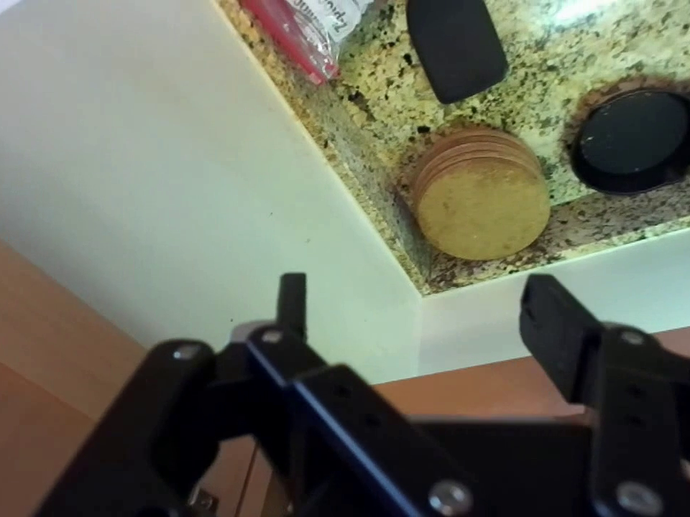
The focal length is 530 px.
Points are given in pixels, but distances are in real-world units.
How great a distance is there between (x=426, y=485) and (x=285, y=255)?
1.643ft

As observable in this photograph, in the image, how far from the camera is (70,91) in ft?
1.248

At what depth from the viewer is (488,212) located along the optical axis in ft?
2.455

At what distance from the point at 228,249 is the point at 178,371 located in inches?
15.33

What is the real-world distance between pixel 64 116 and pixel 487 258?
0.611 meters

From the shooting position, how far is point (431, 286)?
0.850 m

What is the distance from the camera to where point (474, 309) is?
2.615ft

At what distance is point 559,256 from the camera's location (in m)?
0.763

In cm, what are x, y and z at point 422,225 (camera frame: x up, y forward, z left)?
(4.9, 78.1, -11.3)

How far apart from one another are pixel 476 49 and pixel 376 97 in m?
0.148

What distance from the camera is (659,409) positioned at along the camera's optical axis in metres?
0.093

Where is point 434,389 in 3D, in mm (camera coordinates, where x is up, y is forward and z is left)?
(-84, 341, -57)

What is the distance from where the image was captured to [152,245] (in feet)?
1.332

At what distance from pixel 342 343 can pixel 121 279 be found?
30.1cm

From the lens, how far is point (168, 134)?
460 millimetres

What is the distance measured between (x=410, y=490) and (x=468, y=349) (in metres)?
0.707

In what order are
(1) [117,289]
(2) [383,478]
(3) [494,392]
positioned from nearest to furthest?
(2) [383,478]
(3) [494,392]
(1) [117,289]

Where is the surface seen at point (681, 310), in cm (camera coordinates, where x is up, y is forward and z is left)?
(-6.0, 62.6, -38.7)

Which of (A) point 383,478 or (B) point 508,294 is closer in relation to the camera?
(A) point 383,478

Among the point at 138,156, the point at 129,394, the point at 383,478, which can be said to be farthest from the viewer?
the point at 138,156

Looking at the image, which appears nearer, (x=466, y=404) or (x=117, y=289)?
(x=466, y=404)

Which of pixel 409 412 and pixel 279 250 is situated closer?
pixel 409 412

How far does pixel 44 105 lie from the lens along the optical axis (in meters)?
0.357
